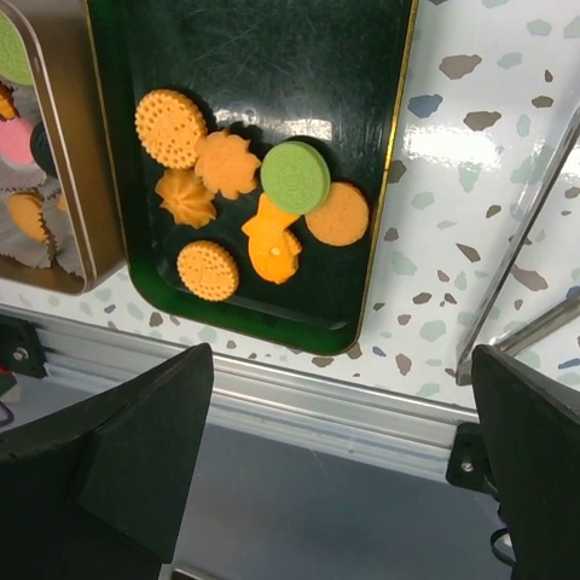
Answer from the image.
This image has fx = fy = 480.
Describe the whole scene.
A dark green tray with a gold-coloured rim holds several cookie-like pieces in different shapes, mostly orange and tan. To its left is part of a metal tin with more colourful pieces in it, and to its right are some clear or shiny bars on the speckled table. Two dark gripper fingers reach in from the bottom corners, in front of a metal rail along the table's edge.
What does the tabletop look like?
It is a shiny white surface with scattered speckles in brown, grey and pale green, like terrazzo.
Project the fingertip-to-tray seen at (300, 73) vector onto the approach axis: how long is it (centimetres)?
18.6 centimetres in the pointing direction.
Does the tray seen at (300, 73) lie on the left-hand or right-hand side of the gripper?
left
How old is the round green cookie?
The photo can't show how old it is.
